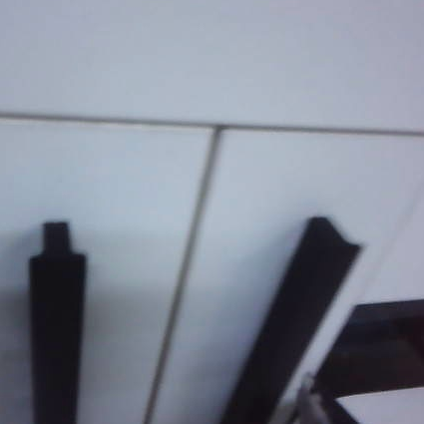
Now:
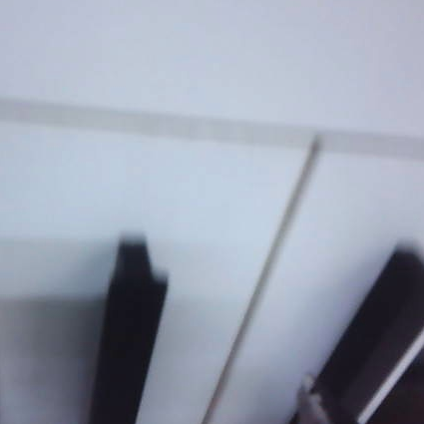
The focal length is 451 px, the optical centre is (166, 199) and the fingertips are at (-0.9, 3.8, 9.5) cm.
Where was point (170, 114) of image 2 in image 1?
[75, 114]
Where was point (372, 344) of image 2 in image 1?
[298, 306]
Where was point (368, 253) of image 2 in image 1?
[286, 223]
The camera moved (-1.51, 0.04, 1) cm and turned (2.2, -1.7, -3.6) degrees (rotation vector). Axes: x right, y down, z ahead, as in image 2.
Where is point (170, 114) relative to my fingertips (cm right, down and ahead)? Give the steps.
In image 1: (75, 114)
Lens distortion: small
Corrected for the turn = (75, 114) rotated by (-2.2, 1.7, 3.6) degrees = (94, 127)
Disparity in x = 94 - 170 = -76 px
Pixels from centre = 94 - 166 = -72 px
Depth = (focal length · move right - pixels from centre · move ahead) / disparity = (451 · (-1.51) - (-72) · 1) / (-76) = (-681.01 - (-72)) / (-76) = -609.01 / (-76) = 8.0 cm
Right of the camera = (x - centre x) · depth / focal length = (170 - 166) · 8.0 / 451 = 0.1 cm
Down from the camera = (y - centre y) · depth / focal length = (114 - 199) · 8.0 / 451 = -1.5 cm
From the fingertips = (right, down, depth) - fingertips = (0.1, -1.5, 8.0) - (-0.9, 3.8, 9.5) = (1.0, -5.3, -1.5) cm
Between the fingers? no
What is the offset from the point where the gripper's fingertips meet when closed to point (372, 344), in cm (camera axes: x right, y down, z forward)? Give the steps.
In image 1: (298, 306)
Lens distortion: small
Corrected for the turn = (298, 306) rotated by (-2.2, 1.7, 3.6) degrees = (306, 334)
Disparity in x = 306 - 372 = -66 px
Pixels from centre = 306 - 166 = 140 px
Depth = (focal length · move right - pixels from centre · move ahead) / disparity = (451 · (-1.51) - 140 · 1) / (-66) = (-681.01 - 140) / (-66) = -821.01 / (-66) = 12.4 cm
Right of the camera = (x - centre x) · depth / focal length = (372 - 166) · 12.4 / 451 = 5.7 cm
Down from the camera = (y - centre y) · depth / focal length = (344 - 199) · 12.4 / 451 = 4.0 cm
From the fingertips = (right, down, depth) - fingertips = (5.7, 4.0, 12.4) - (-0.9, 3.8, 9.5) = (6.6, 0.2, 2.9) cm
Between the fingers? no
